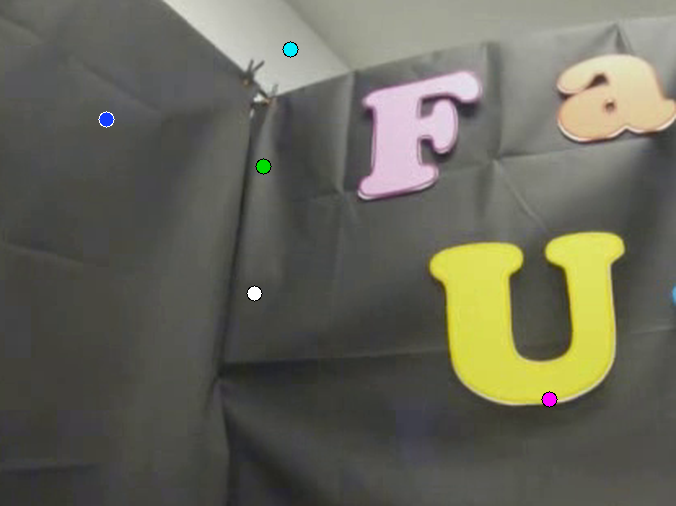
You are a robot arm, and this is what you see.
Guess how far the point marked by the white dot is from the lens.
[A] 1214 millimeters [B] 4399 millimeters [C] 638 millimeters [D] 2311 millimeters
A
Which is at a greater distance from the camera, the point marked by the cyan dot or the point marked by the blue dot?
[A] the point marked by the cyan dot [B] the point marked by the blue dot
A
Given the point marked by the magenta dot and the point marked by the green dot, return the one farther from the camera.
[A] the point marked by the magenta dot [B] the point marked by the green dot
B
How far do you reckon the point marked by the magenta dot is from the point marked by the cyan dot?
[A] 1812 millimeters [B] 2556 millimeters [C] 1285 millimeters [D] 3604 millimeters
B
